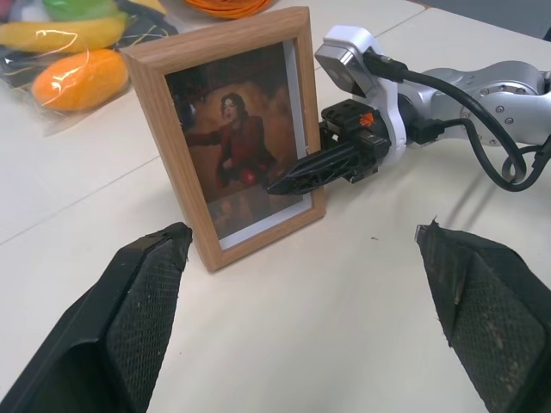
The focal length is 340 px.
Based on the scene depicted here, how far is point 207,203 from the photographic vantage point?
249 millimetres

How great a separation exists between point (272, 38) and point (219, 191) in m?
0.108

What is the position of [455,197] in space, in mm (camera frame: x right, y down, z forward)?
(170, -9, 324)

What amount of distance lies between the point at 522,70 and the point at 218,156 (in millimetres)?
233

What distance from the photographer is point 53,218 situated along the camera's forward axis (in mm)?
319

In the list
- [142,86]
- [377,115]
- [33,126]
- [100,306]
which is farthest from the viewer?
[33,126]

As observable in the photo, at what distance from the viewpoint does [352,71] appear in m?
0.239

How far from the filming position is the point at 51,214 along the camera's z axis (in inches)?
12.70

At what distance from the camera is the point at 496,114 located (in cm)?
25.6

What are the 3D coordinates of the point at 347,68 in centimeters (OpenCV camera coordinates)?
(4.9, -9.6, 23.6)

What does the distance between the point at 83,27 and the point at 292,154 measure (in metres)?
0.359

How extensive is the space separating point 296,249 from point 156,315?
22.1 cm

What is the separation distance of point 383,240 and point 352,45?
6.24 inches

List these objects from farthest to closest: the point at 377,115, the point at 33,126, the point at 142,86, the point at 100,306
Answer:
the point at 33,126
the point at 377,115
the point at 142,86
the point at 100,306

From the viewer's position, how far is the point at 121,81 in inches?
17.42

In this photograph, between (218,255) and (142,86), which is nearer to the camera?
(142,86)

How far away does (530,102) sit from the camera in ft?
0.803

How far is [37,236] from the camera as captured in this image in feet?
1.006

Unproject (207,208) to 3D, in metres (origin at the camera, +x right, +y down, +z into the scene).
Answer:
(-0.050, 0.001, 0.251)

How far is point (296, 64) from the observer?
22.7 cm

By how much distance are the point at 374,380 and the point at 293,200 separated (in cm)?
14.6

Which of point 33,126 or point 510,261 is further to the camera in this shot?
point 33,126

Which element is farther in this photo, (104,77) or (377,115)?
(104,77)
